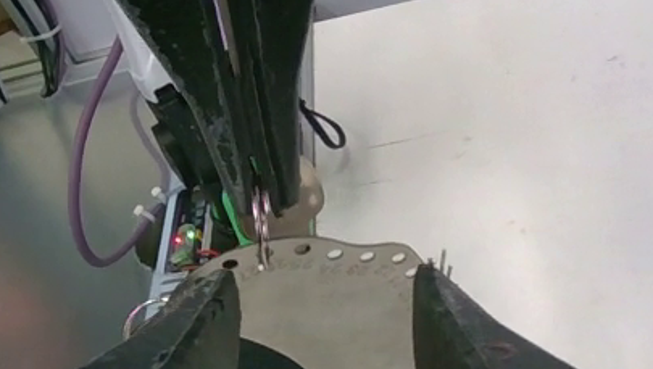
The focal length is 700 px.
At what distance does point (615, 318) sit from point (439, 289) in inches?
12.82

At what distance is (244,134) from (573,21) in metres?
0.538

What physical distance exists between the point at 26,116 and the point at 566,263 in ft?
1.880

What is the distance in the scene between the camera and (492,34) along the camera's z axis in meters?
0.632

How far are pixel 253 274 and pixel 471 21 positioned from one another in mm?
534

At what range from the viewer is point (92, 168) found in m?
0.648

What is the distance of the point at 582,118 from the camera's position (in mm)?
529

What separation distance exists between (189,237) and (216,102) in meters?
0.420

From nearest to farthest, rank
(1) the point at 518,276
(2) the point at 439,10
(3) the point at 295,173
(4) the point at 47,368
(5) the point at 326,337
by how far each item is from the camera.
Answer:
(3) the point at 295,173 < (5) the point at 326,337 < (1) the point at 518,276 < (4) the point at 47,368 < (2) the point at 439,10

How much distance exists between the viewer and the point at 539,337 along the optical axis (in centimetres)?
41.2

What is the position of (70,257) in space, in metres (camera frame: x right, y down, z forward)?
(-0.210, 0.060, 0.570)

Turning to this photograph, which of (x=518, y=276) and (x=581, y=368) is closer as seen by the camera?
(x=581, y=368)

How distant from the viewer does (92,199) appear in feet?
2.026

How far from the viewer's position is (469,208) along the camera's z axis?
49.6 cm

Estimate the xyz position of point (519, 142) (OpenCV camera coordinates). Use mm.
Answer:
(147, -32, 528)

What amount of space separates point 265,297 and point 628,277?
0.318 m

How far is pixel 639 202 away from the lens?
461mm

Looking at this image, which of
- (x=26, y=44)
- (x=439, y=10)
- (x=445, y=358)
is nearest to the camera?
(x=445, y=358)

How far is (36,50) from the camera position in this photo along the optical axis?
755mm

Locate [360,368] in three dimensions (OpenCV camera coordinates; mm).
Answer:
(10, 52, 194)

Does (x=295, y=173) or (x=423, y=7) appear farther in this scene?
(x=423, y=7)

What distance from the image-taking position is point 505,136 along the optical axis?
1.764ft

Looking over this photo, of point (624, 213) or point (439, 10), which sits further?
point (439, 10)
